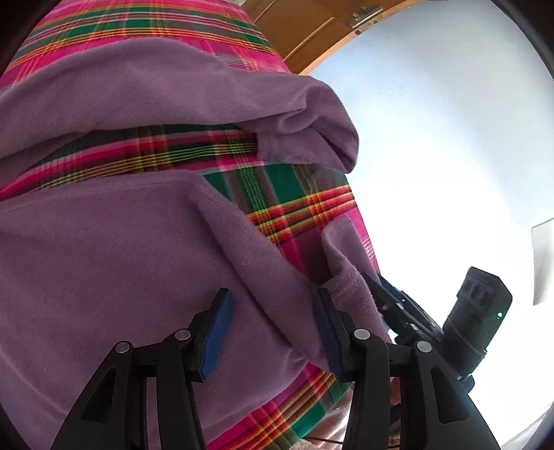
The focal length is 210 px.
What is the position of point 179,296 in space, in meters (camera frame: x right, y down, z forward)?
(-0.057, 0.034, 0.114)

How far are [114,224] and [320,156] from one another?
19.7cm

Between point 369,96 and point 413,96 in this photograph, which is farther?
point 369,96

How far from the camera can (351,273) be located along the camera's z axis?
0.528 feet

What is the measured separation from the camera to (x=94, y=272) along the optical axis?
89mm

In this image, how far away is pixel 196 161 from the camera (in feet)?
0.506

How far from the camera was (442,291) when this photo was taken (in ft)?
2.644

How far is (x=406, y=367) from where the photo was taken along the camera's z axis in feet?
0.205

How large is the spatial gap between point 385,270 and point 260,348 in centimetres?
108.9

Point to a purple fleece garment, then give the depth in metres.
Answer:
(104,260), 0.094 metres

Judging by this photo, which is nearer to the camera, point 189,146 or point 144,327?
point 144,327

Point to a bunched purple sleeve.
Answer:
(173,104)

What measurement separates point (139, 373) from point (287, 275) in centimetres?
11.0

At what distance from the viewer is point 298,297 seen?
0.463ft

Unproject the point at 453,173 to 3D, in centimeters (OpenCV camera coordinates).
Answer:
(75.7, -27.5, 65.2)

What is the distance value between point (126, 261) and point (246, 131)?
0.533 feet

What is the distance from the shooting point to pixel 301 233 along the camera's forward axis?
20.8 cm

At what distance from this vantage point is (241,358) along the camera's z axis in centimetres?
12.4

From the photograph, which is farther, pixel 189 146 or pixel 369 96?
pixel 369 96
